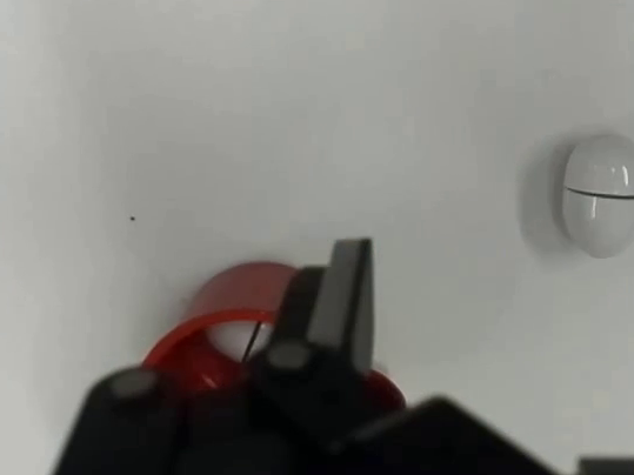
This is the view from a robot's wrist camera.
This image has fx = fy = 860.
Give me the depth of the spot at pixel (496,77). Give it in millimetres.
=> 401 millimetres
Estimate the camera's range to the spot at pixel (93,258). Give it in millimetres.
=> 439 millimetres
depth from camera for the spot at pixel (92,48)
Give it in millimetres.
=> 414 millimetres
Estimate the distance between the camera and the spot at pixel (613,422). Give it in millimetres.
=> 445 millimetres
